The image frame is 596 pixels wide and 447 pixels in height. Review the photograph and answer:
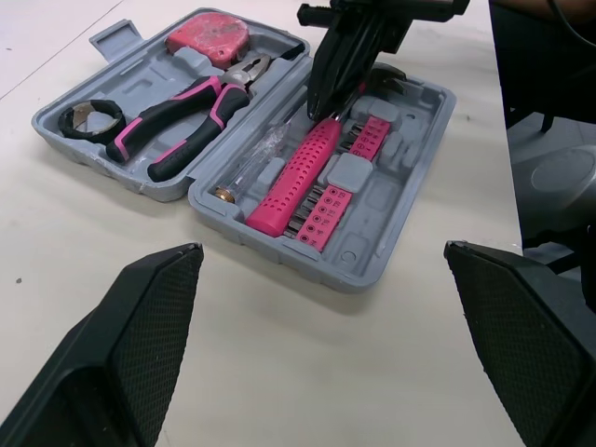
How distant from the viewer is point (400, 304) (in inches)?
7.80

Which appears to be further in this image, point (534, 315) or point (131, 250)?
point (131, 250)

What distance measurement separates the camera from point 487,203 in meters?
0.25

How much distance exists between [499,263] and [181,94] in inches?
9.64

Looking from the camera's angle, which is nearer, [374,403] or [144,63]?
[374,403]

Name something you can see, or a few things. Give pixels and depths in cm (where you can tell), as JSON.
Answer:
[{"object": "tool case", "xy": [399, 185], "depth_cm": 23.7}, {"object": "black ring", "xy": [88, 119]}, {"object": "pink tape measure", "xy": [209, 33], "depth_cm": 31.0}, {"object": "pliers", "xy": [201, 98], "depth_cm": 26.5}]

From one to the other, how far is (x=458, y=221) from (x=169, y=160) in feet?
0.61

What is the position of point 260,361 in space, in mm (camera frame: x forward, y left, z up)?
(175, 18, -67)

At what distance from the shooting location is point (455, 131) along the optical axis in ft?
0.95

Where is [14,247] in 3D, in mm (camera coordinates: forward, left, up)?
(204, 159, -14)

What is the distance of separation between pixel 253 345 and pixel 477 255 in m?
0.12

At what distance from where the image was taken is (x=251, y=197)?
0.730 feet

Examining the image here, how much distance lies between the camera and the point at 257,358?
0.18 metres

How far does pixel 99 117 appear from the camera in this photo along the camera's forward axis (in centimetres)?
25.0

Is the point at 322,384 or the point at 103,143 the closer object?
the point at 322,384

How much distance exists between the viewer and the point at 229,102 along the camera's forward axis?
0.26 m

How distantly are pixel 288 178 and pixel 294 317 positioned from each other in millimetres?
82

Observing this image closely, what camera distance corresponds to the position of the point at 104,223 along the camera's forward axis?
217 mm
